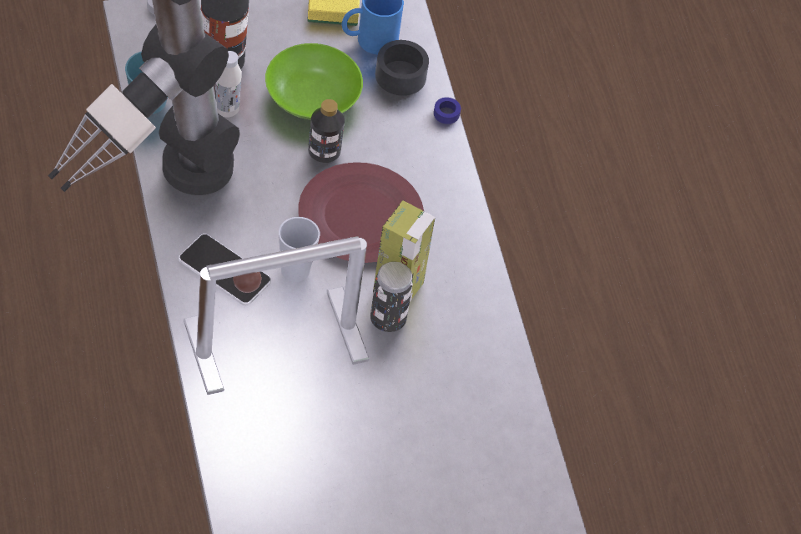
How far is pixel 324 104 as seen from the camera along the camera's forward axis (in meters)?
4.581

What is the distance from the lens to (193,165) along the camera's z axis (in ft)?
14.967

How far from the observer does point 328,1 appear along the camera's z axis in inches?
191.26

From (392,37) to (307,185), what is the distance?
15.06 inches

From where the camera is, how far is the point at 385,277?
171.56 inches

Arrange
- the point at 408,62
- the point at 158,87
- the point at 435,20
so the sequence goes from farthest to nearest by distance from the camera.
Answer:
the point at 435,20
the point at 408,62
the point at 158,87

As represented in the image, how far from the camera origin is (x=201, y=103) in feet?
14.423

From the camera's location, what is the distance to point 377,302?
4.395 m

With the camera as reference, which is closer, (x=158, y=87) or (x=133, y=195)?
(x=158, y=87)

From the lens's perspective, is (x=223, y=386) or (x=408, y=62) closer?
(x=223, y=386)

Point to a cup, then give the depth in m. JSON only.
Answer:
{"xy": [294, 238], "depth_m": 4.481}

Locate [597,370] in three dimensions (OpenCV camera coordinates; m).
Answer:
(0.433, 0.226, 5.541)

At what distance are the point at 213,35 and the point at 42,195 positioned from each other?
113.3 cm

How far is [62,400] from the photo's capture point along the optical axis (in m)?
5.361

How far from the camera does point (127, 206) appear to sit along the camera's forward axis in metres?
5.684

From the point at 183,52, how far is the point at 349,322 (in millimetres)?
582

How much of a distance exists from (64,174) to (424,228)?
1.595 metres

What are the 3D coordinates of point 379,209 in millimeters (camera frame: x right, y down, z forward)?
(-39, -104, 4607)

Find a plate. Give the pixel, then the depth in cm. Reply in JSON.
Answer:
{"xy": [355, 203], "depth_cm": 461.1}
